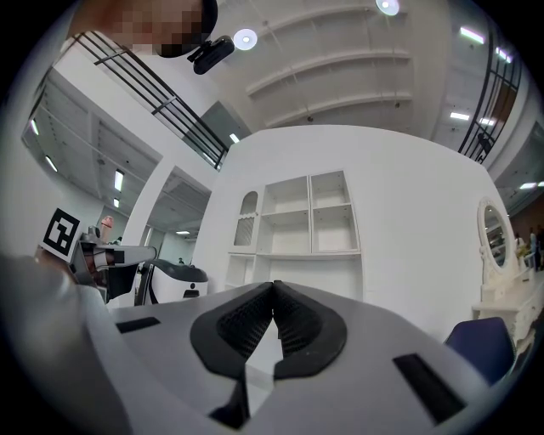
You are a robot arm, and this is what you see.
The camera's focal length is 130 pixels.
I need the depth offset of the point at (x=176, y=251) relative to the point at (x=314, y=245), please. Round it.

~424 centimetres

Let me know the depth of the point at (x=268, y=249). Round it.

~106 centimetres

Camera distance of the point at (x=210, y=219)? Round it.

~173 centimetres

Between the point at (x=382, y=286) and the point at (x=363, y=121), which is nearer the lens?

The point at (x=382, y=286)

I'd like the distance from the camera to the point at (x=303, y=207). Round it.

~114 centimetres

